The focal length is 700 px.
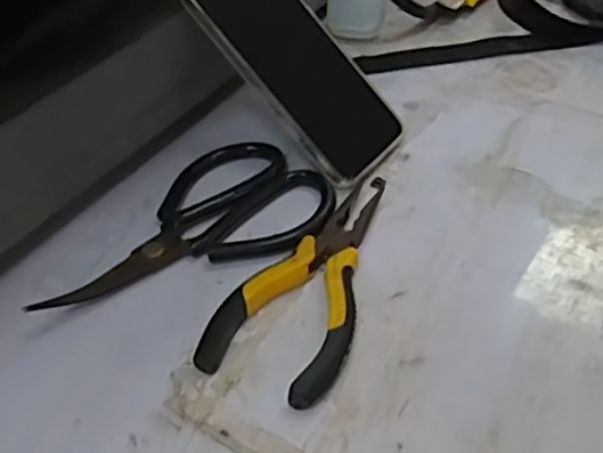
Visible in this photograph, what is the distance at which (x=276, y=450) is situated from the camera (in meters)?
0.31

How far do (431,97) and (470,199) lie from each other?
11.5cm

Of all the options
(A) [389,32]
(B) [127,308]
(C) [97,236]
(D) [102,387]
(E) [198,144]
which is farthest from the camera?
(A) [389,32]

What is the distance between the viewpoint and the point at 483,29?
0.60 m

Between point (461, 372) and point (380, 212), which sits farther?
point (380, 212)

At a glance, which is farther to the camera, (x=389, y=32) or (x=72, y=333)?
(x=389, y=32)

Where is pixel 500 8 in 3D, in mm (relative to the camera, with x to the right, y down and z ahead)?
(168, -185, 598)

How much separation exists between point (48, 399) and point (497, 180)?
0.29m

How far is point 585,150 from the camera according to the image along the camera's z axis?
0.47 meters

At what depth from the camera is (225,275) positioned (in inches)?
15.19

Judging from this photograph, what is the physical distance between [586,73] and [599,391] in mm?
292

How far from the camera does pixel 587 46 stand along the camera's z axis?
567 millimetres

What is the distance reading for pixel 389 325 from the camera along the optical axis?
36.3cm

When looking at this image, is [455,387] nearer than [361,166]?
Yes

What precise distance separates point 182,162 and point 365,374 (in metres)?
0.20

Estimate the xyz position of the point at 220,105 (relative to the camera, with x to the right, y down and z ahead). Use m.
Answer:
(-0.058, -0.087, 0.495)

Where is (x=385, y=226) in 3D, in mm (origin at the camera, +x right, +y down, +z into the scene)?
(49, 0, 417)

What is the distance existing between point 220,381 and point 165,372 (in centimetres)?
2.8

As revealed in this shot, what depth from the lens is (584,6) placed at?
0.60 m

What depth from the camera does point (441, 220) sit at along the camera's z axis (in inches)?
16.53

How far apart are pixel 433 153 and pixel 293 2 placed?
13.8 cm

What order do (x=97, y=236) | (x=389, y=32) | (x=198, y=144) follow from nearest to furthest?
1. (x=97, y=236)
2. (x=198, y=144)
3. (x=389, y=32)

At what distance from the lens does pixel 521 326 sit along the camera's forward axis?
364mm
